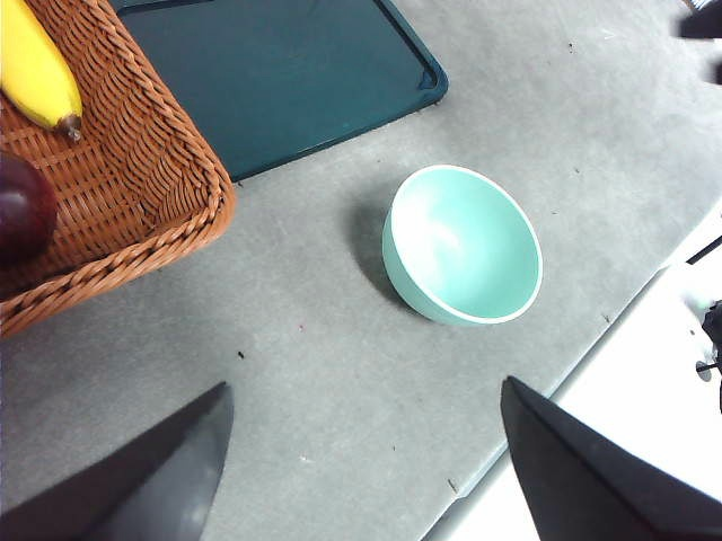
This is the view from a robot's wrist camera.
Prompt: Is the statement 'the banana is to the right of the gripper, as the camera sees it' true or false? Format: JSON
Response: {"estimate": "false"}

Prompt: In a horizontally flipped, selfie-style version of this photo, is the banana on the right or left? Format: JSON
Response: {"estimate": "right"}

